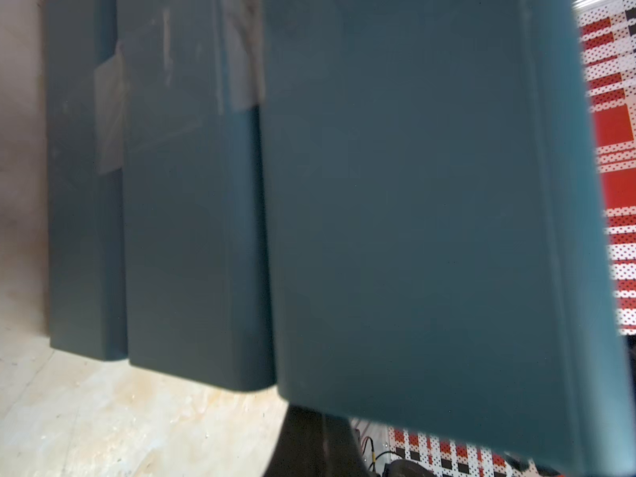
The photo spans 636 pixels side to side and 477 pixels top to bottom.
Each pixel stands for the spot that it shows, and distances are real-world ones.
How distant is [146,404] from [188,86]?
0.203m

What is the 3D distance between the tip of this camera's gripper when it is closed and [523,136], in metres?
0.091

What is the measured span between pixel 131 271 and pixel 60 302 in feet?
0.217

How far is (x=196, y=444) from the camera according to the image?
219 mm

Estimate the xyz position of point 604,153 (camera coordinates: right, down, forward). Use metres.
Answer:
(0.538, -0.150, 0.514)

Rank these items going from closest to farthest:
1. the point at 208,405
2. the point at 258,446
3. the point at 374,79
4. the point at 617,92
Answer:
the point at 374,79 < the point at 208,405 < the point at 258,446 < the point at 617,92

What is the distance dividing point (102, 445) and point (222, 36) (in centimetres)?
22.1

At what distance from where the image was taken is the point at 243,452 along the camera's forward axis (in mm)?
263

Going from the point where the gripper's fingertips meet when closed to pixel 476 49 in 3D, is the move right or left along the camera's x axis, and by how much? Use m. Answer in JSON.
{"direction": "right", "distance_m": 0.033}

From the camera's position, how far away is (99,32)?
113 mm

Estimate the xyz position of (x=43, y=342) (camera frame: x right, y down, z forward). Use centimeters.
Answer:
(-15.0, 5.3, 14.2)

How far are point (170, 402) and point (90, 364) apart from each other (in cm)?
6.8

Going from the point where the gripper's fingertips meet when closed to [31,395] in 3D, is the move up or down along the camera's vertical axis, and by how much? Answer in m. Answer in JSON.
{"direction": "down", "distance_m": 0.028}

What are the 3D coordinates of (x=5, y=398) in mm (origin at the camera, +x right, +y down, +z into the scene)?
(-155, 74, 129)

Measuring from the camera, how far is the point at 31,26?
14.2 centimetres

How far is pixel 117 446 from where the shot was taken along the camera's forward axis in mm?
169

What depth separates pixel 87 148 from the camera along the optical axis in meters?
0.117

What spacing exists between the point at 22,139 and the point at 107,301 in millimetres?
104

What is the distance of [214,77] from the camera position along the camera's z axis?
0.260 feet

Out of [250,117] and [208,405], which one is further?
[208,405]

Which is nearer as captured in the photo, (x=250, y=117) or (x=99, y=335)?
(x=250, y=117)

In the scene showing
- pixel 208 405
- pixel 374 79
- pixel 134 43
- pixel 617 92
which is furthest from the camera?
pixel 617 92

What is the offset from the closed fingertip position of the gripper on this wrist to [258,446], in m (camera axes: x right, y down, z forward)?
(-0.060, 0.156, 0.187)

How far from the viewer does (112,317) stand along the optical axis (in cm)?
11.2

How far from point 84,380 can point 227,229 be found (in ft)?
0.525

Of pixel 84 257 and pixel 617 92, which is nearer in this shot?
pixel 84 257

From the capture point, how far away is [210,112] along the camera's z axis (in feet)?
0.265
